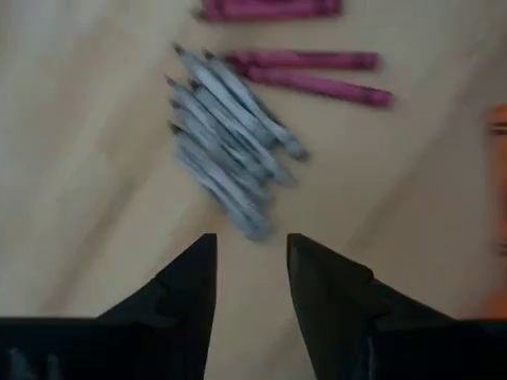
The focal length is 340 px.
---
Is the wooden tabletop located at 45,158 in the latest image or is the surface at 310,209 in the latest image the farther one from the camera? It's the wooden tabletop located at 45,158 in the latest image.
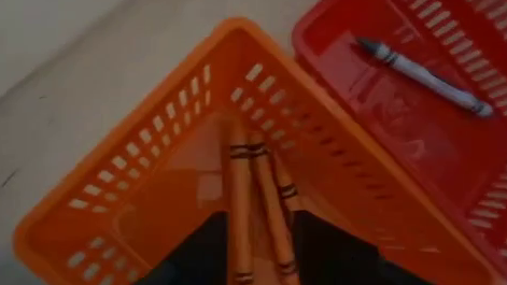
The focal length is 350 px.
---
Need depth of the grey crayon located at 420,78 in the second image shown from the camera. About 20.5 centimeters.
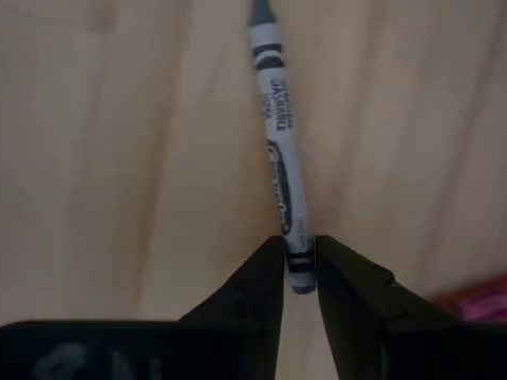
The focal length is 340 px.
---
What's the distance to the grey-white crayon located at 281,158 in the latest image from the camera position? It's roughly 9.5 centimeters from the lens.
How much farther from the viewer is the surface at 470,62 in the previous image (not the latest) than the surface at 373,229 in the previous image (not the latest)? 2.8 centimeters farther.
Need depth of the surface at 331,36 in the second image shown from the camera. Approximately 20.1 centimeters.
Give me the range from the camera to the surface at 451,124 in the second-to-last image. The surface at 451,124 in the second-to-last image sits about 21.2 centimeters away.
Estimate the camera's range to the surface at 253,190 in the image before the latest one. The camera is 17.7 centimeters from the surface at 253,190 in the image before the latest one.
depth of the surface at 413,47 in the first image Depth: 19.5 centimeters.
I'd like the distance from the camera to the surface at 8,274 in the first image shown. Roughly 26.9 centimeters.
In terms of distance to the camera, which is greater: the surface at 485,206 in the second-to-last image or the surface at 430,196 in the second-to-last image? The surface at 485,206 in the second-to-last image is farther.
